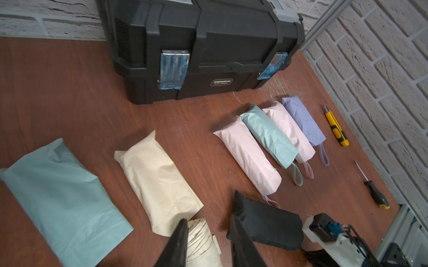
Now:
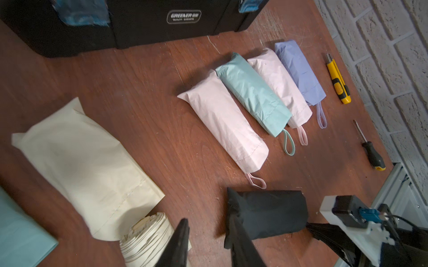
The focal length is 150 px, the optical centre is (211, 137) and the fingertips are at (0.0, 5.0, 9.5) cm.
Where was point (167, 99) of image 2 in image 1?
[205, 134]
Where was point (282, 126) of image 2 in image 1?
[291, 160]
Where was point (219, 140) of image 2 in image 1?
[242, 167]
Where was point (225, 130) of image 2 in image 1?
[248, 159]
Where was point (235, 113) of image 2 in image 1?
[255, 147]
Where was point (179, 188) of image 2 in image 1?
[212, 202]
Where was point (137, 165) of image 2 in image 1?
[185, 180]
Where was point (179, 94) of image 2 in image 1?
[215, 131]
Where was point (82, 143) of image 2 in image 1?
[153, 161]
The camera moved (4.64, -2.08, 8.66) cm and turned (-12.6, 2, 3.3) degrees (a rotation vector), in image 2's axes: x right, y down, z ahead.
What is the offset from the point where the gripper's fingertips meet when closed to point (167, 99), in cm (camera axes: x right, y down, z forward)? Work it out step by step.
Match in image 1: (205, 134)
Lens distortion: small
With the camera's turn undone = (205, 134) rotated by (12.6, -2, -3.3) degrees = (198, 101)
Shift in x = 198 - 167 = 31 px
Pixels from centre = 198 - 211 = -13 px
Depth = (focal length * move right - pixels from centre * move ahead) / shift = (150 * 4.64 - (-13) * 8.66) / 31 = (696 - (-112.58)) / 31 = 808.58 / 31 = 26.1 cm
Right of the camera ≈ -7.5 cm
Down from the camera ≈ -6.3 cm
From the fingertips = (right, down, depth) - fingertips = (-7.5, -6.3, 26.1) - (0.0, 5.0, 9.5) = (-7.5, -11.3, 16.6) cm
Is that point where the fingertips would close? no
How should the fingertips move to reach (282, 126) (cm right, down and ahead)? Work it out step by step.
Match in image 1: (291, 160)
Lens distortion: small
With the camera's turn undone = (291, 160) rotated by (12.6, -2, -3.3) degrees = (284, 122)
Shift in y = 122 - 126 = -4 px, too small to triangulate
Depth ≈ 30.3 cm
Right of the camera ≈ 14.6 cm
Down from the camera ≈ -2.1 cm
From the fingertips = (right, down, depth) - fingertips = (14.6, -2.1, 30.3) - (0.0, 5.0, 9.5) = (14.6, -7.1, 20.8) cm
Is that point where the fingertips would close? no
